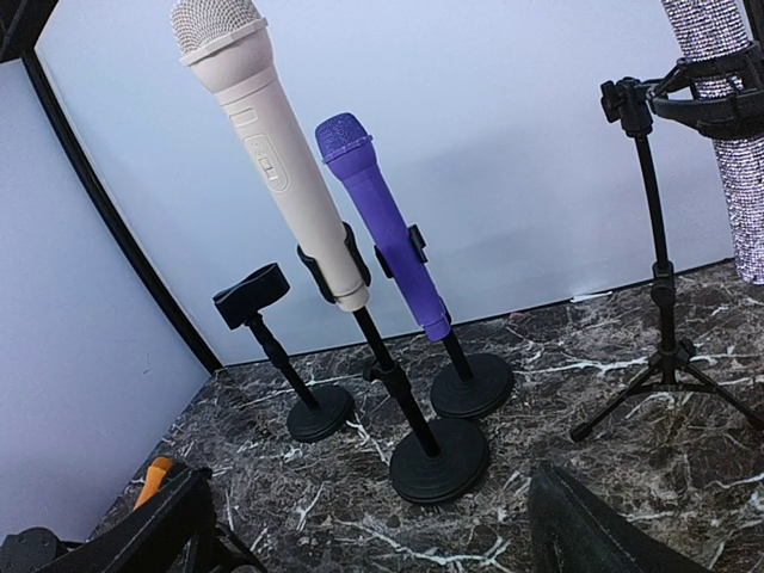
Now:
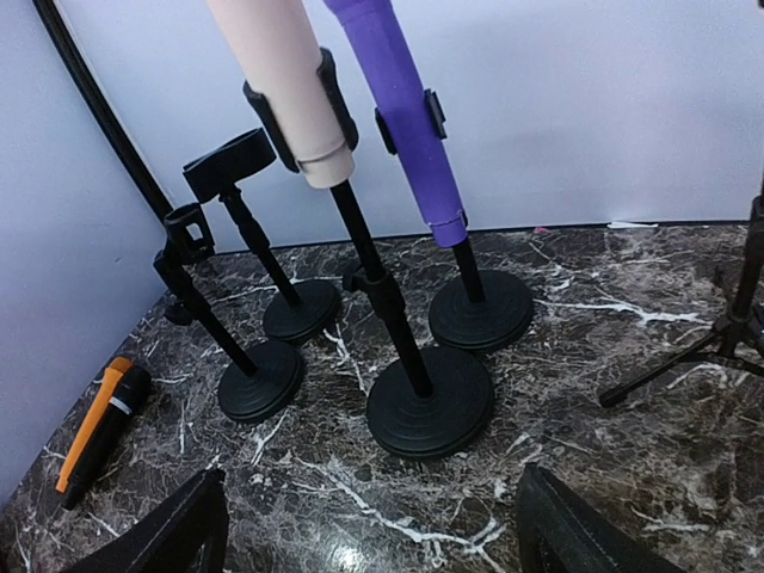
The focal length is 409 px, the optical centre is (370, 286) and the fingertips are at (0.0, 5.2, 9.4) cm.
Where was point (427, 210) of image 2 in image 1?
[419, 315]
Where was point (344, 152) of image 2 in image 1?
[363, 288]
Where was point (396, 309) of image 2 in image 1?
[407, 391]
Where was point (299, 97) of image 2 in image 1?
[334, 258]
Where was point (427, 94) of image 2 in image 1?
[410, 231]
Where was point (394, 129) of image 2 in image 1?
[389, 260]
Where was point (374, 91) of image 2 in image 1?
[373, 234]
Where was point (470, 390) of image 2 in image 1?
[470, 447]
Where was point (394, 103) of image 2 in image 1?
[388, 242]
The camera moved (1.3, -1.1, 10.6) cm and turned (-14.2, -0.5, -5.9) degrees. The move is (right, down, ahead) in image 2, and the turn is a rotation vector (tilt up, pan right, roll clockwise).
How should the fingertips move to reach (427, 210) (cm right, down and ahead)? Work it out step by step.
Match in image 1: (419, 315)
Lens distortion: small
With the camera's turn undone = (419, 315) rotated by (14.2, 0.5, 5.9) degrees = (425, 218)
Disparity in y = 218 - 210 = 8 px, too small to triangulate
Depth by eye ≈ 28.2 cm
Right of the camera = (x - centre x) · depth / focal length = (427 - 370) · 28.2 / 409 = 3.9 cm
Down from the camera = (y - centre y) · depth / focal length = (210 - 286) · 28.2 / 409 = -5.2 cm
Offset = (right, down, depth) - fingertips = (3.9, -5.2, 28.2) - (0.0, 5.2, 9.4) = (3.9, -10.4, 18.8) cm
Between the fingers? no
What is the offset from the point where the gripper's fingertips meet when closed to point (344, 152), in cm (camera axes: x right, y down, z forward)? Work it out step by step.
Match in image 1: (363, 288)
Lens distortion: too large to triangulate
Depth by eye ≈ 17.6 cm
Right of the camera ≈ -1.2 cm
Down from the camera ≈ -6.0 cm
Offset = (right, down, depth) - fingertips = (-1.2, -6.0, 17.6) - (0.0, 5.2, 9.4) = (-1.2, -11.2, 8.2) cm
Between the fingers? no
